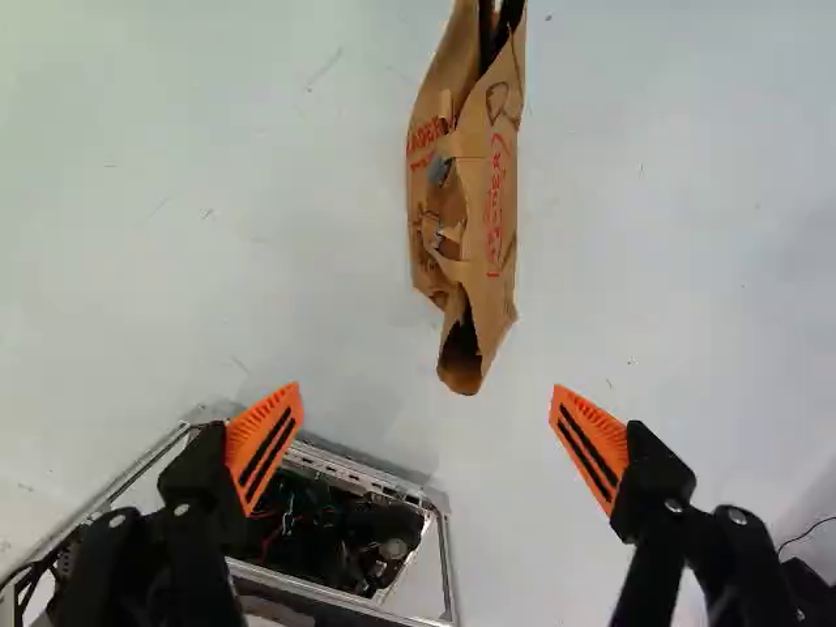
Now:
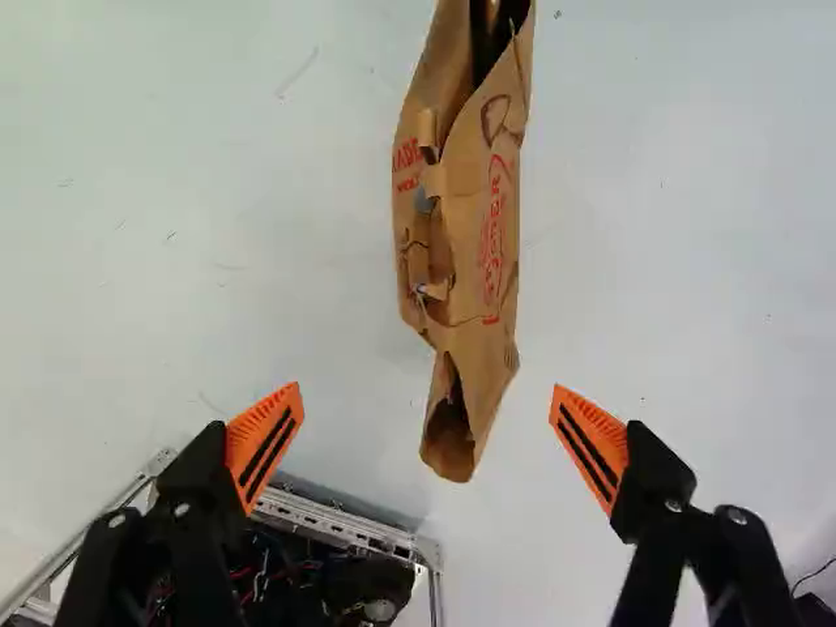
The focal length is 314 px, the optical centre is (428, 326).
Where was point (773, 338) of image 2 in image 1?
[746, 307]
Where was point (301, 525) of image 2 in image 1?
[323, 473]
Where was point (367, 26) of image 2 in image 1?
[385, 30]
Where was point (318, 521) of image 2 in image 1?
[337, 470]
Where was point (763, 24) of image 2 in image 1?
[729, 24]
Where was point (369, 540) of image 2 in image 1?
[383, 488]
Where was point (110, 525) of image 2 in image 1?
on the gripper
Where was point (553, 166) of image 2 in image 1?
[545, 151]
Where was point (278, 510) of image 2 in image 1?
[302, 459]
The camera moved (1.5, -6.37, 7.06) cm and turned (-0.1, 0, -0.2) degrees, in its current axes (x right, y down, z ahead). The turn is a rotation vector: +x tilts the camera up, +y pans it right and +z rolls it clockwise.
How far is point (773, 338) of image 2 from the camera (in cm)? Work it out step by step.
Same point in image 1: (746, 307)
Lens distortion: too large to triangulate
Depth by eye ~ 59.0 cm
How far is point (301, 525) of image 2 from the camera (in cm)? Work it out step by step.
Same point in image 1: (323, 473)
Lens distortion: small
With the camera's turn undone = (323, 473) rotated by (0.1, 0, 0.2) degrees = (323, 472)
Shift in y = 472 - 525 = -53 px
Pixels from centre = 472 - 326 = 146 px
Depth = (focal length * move down - pixels from centre * move ahead) / shift = (314 * (-6.37) - 146 * 7.06) / (-53) = (-2000.18 - 1030.76) / (-53) = -3030.94 / (-53) = 57.2 cm
